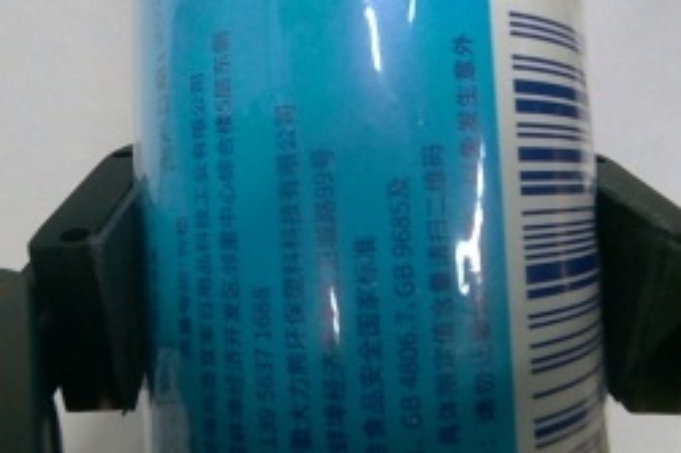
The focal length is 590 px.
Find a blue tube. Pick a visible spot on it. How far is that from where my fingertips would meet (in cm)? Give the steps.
Where the fingertips would meet: pixel (340, 170), depth ≈ 10.8 cm
Blue tube: pixel (367, 155), depth ≈ 6.7 cm
Forward = object depth − fingertip depth = 6.7 − 10.8 = -4.1 cm
Right of the fingertips ≈ 0.1 cm
Down from the fingertips ≈ 0.0 cm
Total distance = √(forward² + right² + down²) = √((-4.1)² + 0.1² + 0.0²) = 4.1 cm
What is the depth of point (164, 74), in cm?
7.9
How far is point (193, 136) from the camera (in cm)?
7.4
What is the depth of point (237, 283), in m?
0.070
